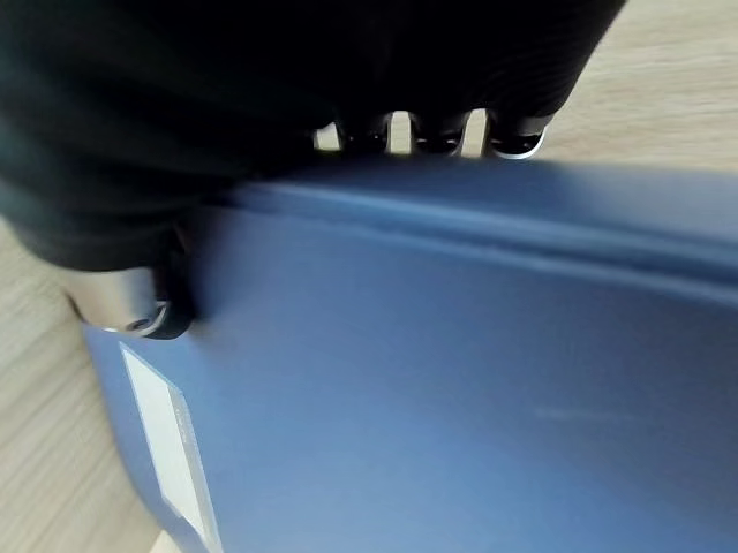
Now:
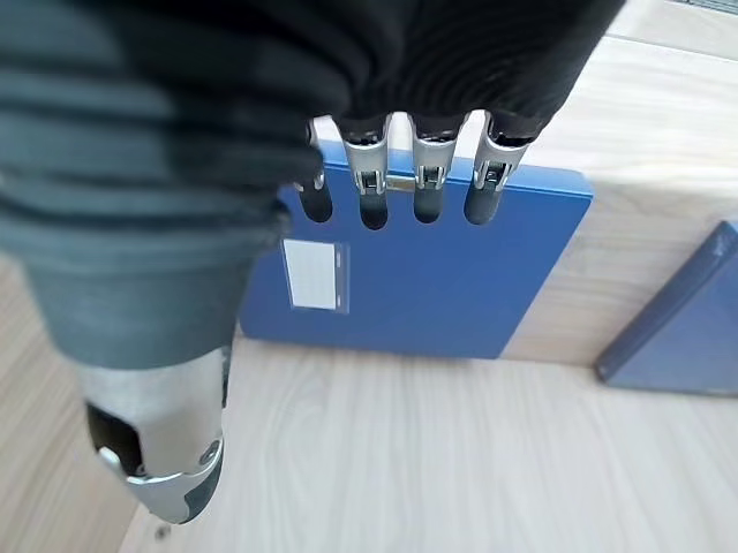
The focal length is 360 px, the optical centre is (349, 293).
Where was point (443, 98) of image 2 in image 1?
on the gripper
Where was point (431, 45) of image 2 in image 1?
on the gripper
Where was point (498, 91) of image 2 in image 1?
on the gripper
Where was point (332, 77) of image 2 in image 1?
on the gripper
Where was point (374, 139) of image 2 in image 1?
on the gripper
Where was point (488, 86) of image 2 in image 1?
on the gripper
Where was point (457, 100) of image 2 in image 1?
on the gripper
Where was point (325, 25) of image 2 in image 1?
on the gripper
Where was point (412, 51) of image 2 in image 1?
on the gripper
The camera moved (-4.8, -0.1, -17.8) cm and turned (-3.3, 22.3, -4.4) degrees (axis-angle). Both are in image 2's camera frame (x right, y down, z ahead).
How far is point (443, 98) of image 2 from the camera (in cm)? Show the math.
Same point in image 1: it moves with the camera, so can't triangulate
Estimated depth ≈ 7.5 cm
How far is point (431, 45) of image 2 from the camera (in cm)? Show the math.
Same point in image 1: it moves with the camera, so can't triangulate
Estimated depth ≈ 6.1 cm
